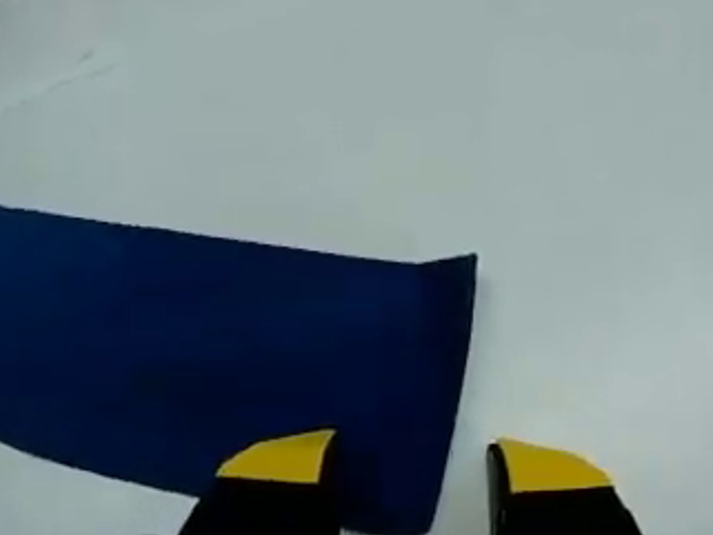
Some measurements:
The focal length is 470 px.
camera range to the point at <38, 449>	14 cm.
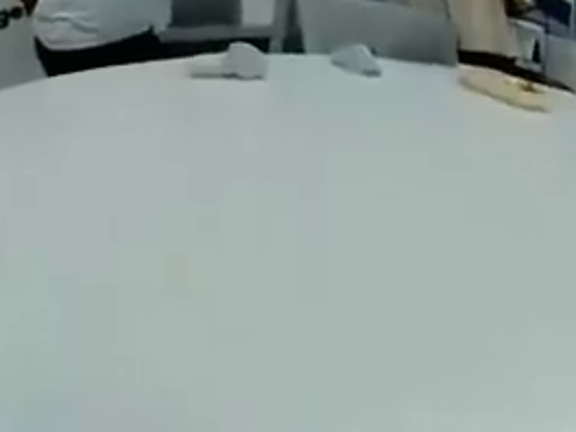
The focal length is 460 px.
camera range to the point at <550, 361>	21 cm.
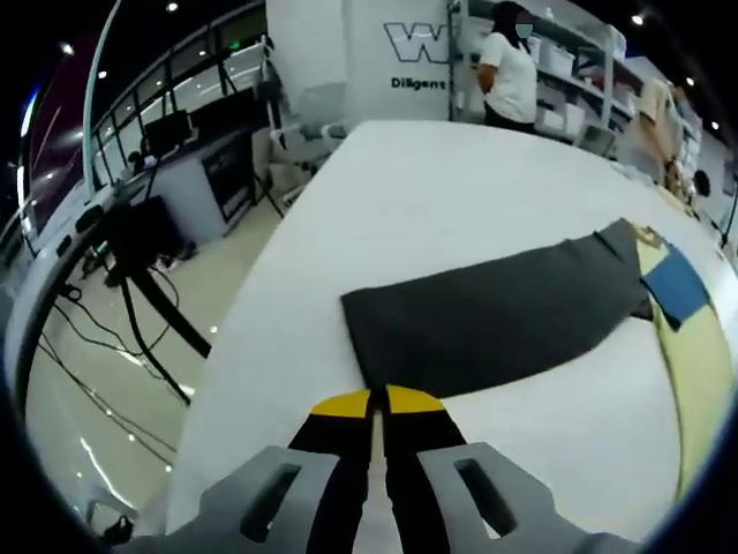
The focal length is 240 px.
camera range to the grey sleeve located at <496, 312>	16 cm.
